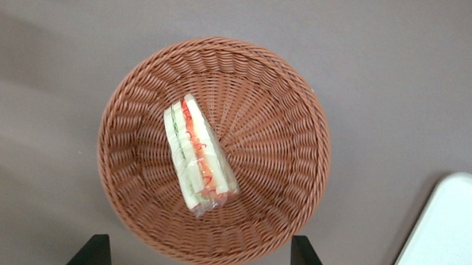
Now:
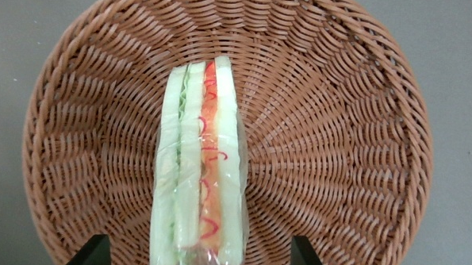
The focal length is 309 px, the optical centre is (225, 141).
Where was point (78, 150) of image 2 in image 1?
[130, 176]
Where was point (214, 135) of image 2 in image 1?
[196, 137]
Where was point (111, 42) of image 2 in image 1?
[126, 111]
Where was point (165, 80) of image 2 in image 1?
[162, 119]
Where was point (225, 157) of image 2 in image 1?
[205, 145]
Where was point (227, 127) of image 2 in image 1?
[201, 131]
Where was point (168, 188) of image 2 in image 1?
[183, 170]
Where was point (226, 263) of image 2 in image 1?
[221, 192]
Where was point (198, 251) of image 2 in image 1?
[206, 191]
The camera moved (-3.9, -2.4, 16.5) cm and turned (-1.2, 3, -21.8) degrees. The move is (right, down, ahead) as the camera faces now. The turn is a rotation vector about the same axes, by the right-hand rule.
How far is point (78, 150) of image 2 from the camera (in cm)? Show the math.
Same point in image 1: (130, 176)
Lens distortion: small
Without the rotation = (130, 176) rotated by (1.2, -3, 21.8) degrees = (107, 129)
Disparity in x = 107 - 78 = 29 px
Pixels from centre = 107 - 225 = -118 px
Depth = (focal length * move right - pixels from centre * move ahead) / disparity = (309 * (-3.9) - (-118) * 16.5) / 29 = (-1205.1 - (-1947)) / 29 = 741.9 / 29 = 25.6 cm
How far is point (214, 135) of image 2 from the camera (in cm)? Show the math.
Same point in image 1: (196, 137)
Lens distortion: small
Without the rotation = (196, 137) rotated by (1.2, -3, 21.8) degrees = (185, 117)
Disparity in x = 185 - 214 = -29 px
Pixels from centre = 185 - 225 = -40 px
Depth = (focal length * move right - pixels from centre * move ahead) / disparity = (309 * (-3.9) - (-40) * 16.5) / (-29) = (-1205.1 - (-660)) / (-29) = -545.1 / (-29) = 18.8 cm
